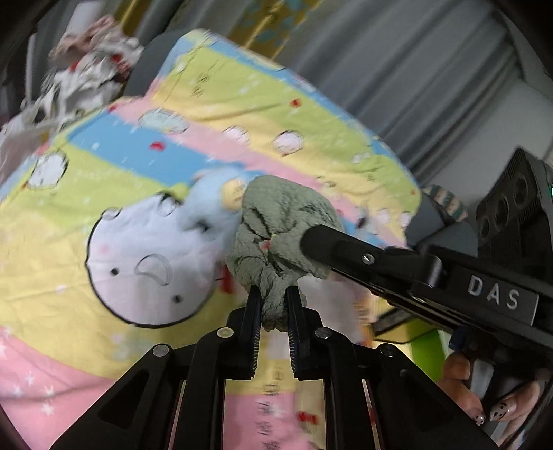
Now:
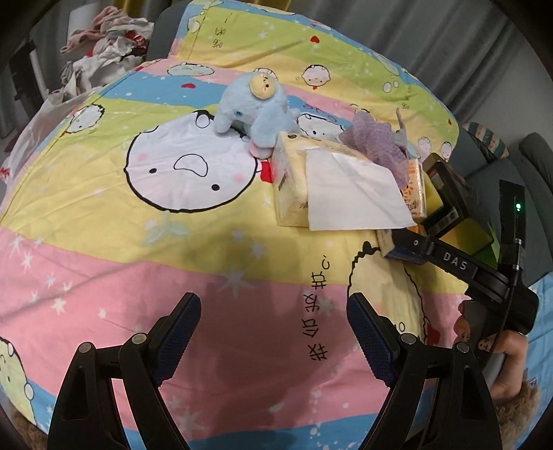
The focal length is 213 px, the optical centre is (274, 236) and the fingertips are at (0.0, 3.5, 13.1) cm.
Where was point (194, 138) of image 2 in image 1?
[157, 232]
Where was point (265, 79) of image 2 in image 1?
[238, 191]
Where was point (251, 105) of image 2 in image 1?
[219, 215]
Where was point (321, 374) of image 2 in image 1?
out of view
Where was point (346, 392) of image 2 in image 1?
out of view
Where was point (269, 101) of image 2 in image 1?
[236, 214]
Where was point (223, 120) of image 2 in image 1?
[188, 222]
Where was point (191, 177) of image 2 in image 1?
[154, 286]
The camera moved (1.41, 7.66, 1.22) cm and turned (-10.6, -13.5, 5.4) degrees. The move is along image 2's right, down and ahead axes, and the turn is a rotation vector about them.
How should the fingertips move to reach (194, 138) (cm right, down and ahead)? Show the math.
In image 1: (157, 232)
Lens distortion: too large to triangulate
Estimated depth ≈ 21.7 cm
Right of the camera ≈ -9.3 cm
Down from the camera ≈ -11.4 cm
From the fingertips = (right, down, depth) - fingertips = (-9.3, -11.4, 21.7) - (0.0, 3.5, 13.1) = (-9.3, -14.9, 8.6) cm
Between the fingers? no
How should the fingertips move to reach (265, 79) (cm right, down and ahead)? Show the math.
In image 1: (238, 191)
Lens distortion: too large to triangulate
Estimated depth ≈ 16.2 cm
Right of the camera ≈ -0.8 cm
Down from the camera ≈ -14.8 cm
From the fingertips = (right, down, depth) - fingertips = (-0.8, -14.8, 16.2) - (0.0, 3.5, 13.1) = (-0.8, -18.3, 3.1) cm
Between the fingers? no
